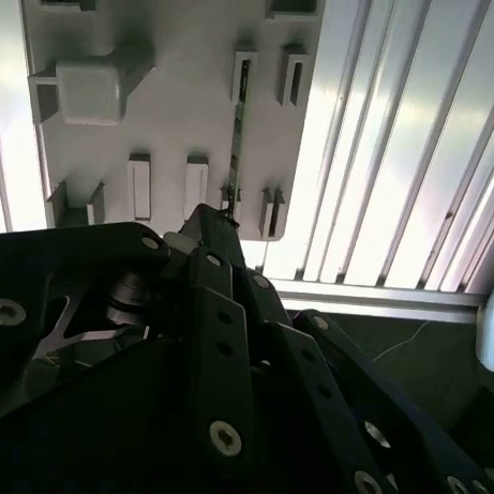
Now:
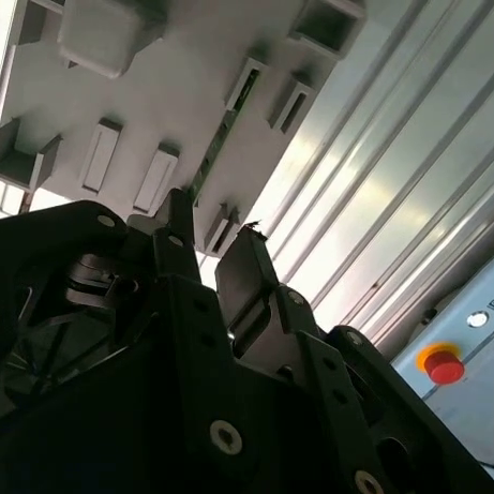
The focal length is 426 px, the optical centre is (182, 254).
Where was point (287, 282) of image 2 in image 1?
[356, 240]
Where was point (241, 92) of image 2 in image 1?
[241, 84]
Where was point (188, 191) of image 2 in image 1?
[227, 190]
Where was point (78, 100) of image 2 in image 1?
[106, 147]
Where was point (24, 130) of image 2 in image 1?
[71, 188]
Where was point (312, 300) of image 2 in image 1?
[388, 250]
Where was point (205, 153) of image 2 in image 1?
[230, 151]
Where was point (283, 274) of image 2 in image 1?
[348, 235]
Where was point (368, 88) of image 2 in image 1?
[363, 29]
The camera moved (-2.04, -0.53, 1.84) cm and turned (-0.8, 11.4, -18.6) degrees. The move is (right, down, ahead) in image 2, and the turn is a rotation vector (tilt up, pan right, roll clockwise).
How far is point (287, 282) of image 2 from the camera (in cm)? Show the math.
Same point in image 1: (356, 240)
Lens distortion: small
With the camera's turn undone = (356, 240) rotated by (0.8, -11.4, 18.6) degrees = (261, 275)
Parallax in x = 261 − 287 = -26 px
Pixels from centre = 261 − 182 = 79 px
Depth = (focal length × move right − pixels from centre × move ahead) / parallax = (426 × (-2.04) − 79 × 1.84) / (-26) = (-869.04 − 145.36) / (-26) = -1014.4 / (-26) = 39.0 cm
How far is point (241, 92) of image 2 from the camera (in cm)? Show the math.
Same point in image 1: (241, 84)
Lens distortion: small
With the camera's turn undone = (241, 84) rotated by (0.8, -11.4, 18.6) degrees = (209, 94)
Parallax in x = 209 − 241 = -32 px
Pixels from centre = 209 − 182 = 27 px
Depth = (focal length × move right − pixels from centre × move ahead) / parallax = (426 × (-2.04) − 27 × 1.84) / (-32) = (-869.04 − 49.68) / (-32) = -918.72 / (-32) = 28.7 cm
